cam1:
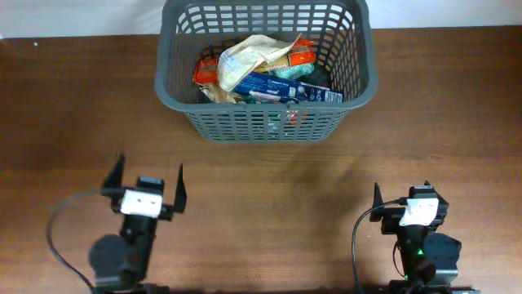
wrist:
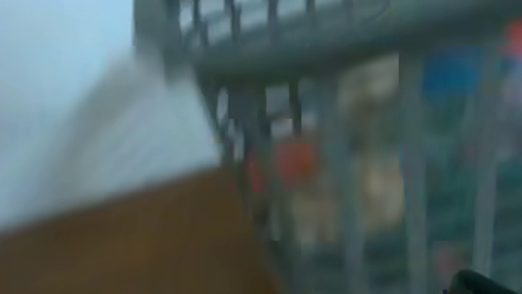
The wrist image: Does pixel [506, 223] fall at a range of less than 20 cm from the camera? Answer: Nope
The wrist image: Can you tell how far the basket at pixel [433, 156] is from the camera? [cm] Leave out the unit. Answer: 23.8
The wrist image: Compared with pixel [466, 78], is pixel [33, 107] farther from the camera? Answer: Yep
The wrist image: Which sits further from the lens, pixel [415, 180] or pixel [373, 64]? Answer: pixel [415, 180]
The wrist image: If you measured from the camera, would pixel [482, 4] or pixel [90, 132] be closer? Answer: pixel [482, 4]
